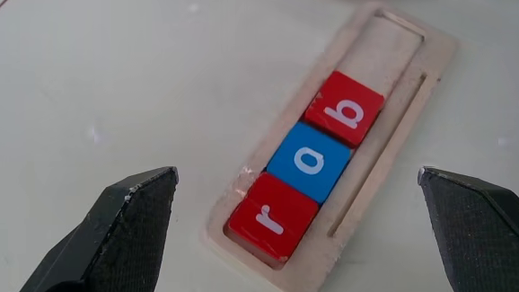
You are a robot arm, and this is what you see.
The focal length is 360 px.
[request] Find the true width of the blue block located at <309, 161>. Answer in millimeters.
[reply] Around 31 millimeters
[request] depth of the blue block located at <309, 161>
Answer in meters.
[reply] Around 0.167 meters
